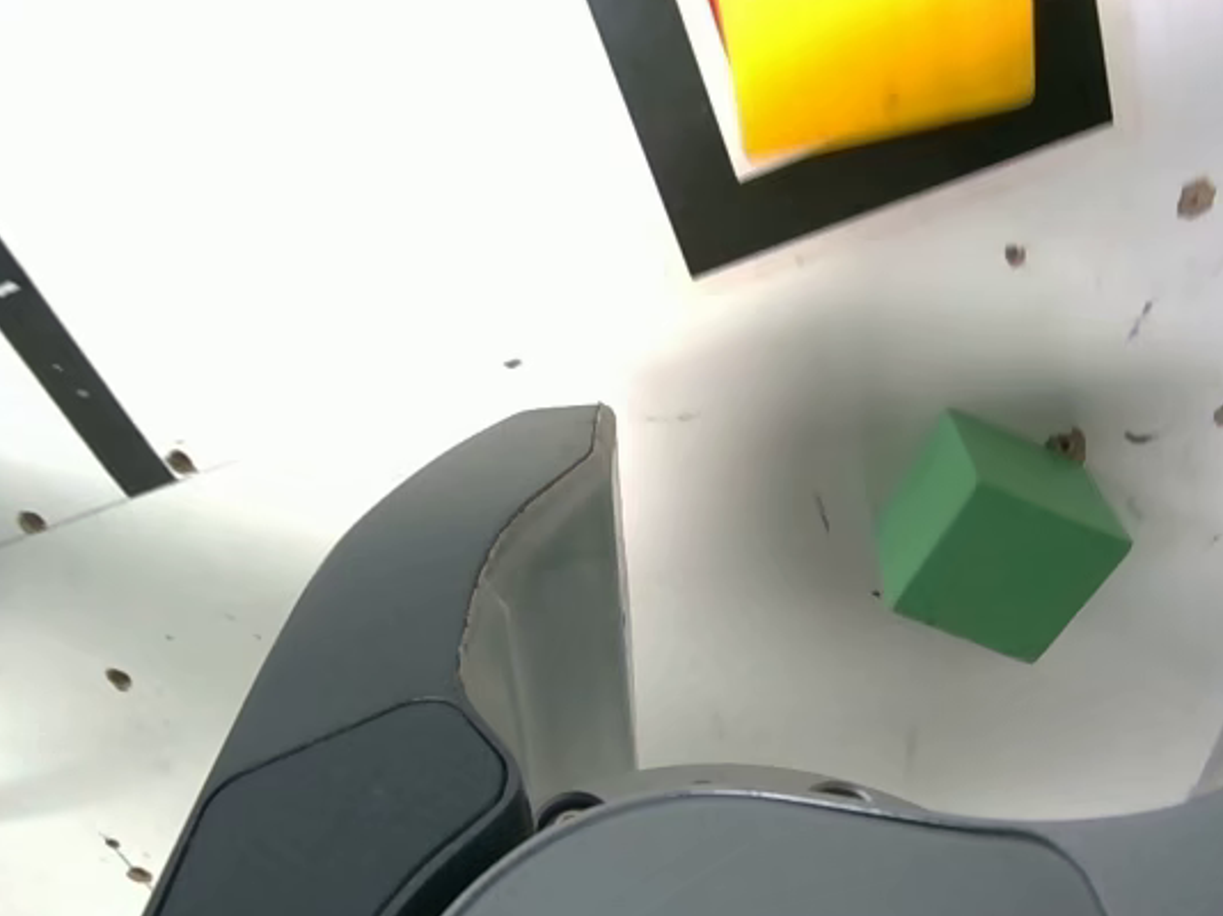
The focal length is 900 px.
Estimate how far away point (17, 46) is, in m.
0.214
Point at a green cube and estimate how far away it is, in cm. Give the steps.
Position in the image: (999, 532)
Edge pixels: (895, 495), (1096, 588)
Size in the image = √((1096 − 895)² + (588 − 495)²) = 221 px
True size ≈ 5.3 cm
Distance = focal length × true size ÷ size in the image = 900 × 5.3 ÷ 221 = 21.6 cm
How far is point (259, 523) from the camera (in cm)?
27.8
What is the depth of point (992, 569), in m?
0.207
